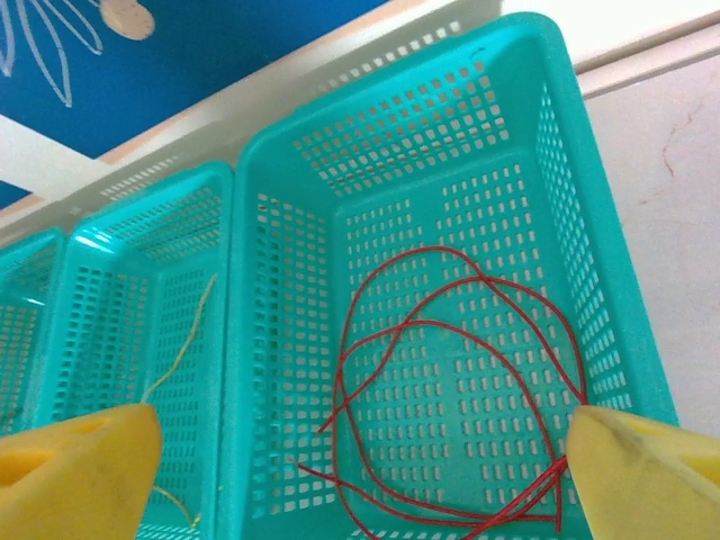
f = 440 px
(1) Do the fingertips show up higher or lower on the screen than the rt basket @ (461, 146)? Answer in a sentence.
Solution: In the shot, the fingertips appear lower than the rt basket @ (461, 146).
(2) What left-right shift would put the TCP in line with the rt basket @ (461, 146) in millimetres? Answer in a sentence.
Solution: In the left-right direction, the rt basket @ (461, 146) is displaced from the claw by 82 millimeters right.
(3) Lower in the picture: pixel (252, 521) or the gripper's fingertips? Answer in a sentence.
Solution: In the picture, pixel (252, 521) appears lower than the gripper's fingertips.
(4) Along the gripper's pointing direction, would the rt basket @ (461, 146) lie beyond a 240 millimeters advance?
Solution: yes
